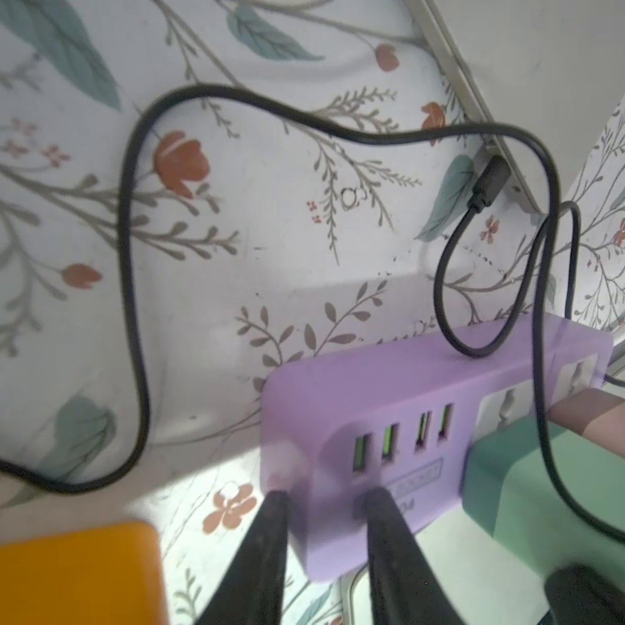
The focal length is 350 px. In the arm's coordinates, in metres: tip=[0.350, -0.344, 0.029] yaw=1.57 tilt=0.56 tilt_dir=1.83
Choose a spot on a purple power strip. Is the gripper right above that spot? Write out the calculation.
Purple power strip: pixel (337, 398)
Spot straight below the gripper: (337, 507)
Offset right in the image ~ 0.002 m
Offset up in the image ~ 0.030 m
Image right, in the arm's axes = (cos(yaw), sin(yaw)) = (cos(1.57), sin(1.57)) = (0.001, 1.000)
Image up, in the arm's axes = (-sin(yaw), cos(yaw)) = (-1.000, 0.001)
Move = offset right * image right + offset up * image up = 0.002 * (0.001, 1.000) + 0.030 * (-1.000, 0.001) = (-0.030, 0.002) m
Goal = tip + move = (0.350, -0.344) + (-0.030, 0.002) = (0.320, -0.342) m
Length of the move = sqrt((-0.030)**2 + 0.002**2) = 0.030 m
Lined up (within 0.02 m)? 0.030 >= 0.02, so no
